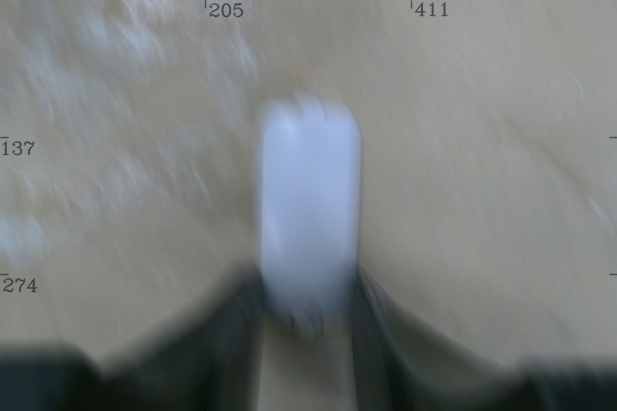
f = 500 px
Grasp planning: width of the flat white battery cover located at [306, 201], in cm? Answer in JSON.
{"result_cm": 2.8}

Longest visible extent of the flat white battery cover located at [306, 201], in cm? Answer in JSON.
{"result_cm": 6.6}

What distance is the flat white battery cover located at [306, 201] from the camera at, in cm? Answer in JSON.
{"result_cm": 14.3}

